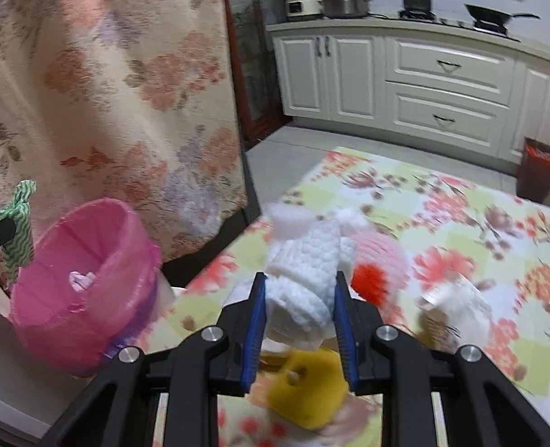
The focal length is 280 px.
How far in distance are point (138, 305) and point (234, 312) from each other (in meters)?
0.252

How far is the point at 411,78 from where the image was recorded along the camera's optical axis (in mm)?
1266

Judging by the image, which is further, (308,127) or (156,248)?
(308,127)

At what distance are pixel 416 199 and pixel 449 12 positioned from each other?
181.8cm

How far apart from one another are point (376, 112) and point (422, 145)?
35.3cm

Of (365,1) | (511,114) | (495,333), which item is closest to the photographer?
(495,333)

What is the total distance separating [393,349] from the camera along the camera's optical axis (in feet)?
0.217

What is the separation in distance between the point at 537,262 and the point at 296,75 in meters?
1.824

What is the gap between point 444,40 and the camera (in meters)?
1.009

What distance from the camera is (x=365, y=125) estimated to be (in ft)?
5.435

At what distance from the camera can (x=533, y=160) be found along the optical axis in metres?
0.898

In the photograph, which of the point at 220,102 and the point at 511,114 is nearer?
the point at 220,102

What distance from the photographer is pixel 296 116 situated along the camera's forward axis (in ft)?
6.368

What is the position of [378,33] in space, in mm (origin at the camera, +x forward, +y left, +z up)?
(1203, -546, 1046)

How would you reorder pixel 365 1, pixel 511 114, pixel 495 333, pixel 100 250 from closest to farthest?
1. pixel 495 333
2. pixel 100 250
3. pixel 511 114
4. pixel 365 1

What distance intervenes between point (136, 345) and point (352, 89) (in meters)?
1.712

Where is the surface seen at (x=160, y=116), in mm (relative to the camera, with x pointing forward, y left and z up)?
(473, 222, 199)

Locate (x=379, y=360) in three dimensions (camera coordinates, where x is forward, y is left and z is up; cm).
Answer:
(6.7, -2.8, -3.8)

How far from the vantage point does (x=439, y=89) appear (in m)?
1.201

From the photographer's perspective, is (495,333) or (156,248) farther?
(156,248)

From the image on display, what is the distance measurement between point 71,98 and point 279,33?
166.5 cm

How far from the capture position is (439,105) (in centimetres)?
125.9

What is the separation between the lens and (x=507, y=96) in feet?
3.143
